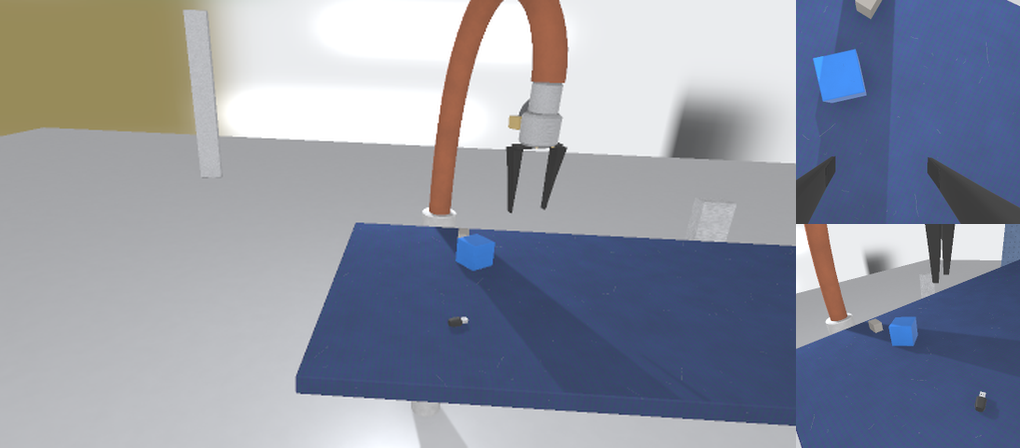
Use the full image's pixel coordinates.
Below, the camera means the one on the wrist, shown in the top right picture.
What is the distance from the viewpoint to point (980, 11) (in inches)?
12.17

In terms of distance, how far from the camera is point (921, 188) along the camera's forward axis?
0.29 metres

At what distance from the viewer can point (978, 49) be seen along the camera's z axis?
309 mm

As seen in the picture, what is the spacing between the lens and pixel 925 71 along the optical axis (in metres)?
0.29

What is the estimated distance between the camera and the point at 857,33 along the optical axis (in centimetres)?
27.4

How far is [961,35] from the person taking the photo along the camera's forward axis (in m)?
0.30

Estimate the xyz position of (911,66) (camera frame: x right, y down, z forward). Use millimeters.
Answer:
(3, -69, 290)

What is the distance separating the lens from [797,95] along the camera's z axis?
0.26 metres

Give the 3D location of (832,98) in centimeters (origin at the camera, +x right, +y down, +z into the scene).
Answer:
(-9.4, -1.7, 21.7)

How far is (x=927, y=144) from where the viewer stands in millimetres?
296

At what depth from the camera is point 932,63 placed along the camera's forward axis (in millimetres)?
296

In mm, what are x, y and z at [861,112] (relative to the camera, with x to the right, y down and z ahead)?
(-72, 0, 276)
